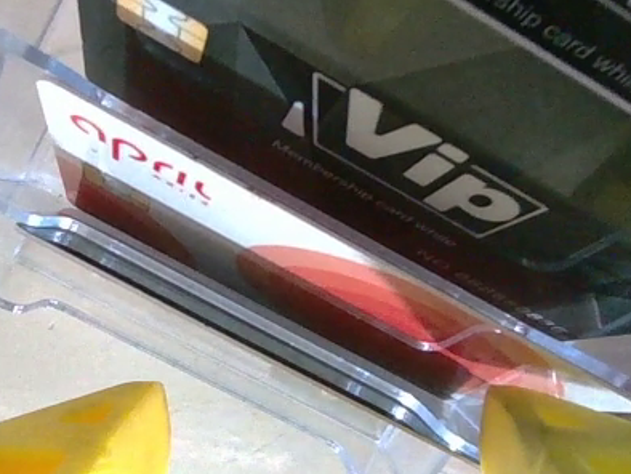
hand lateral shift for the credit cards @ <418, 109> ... Right 0.9 cm.
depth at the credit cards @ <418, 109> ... 6.6 cm.
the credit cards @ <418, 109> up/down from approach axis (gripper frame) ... Up 5.0 cm.
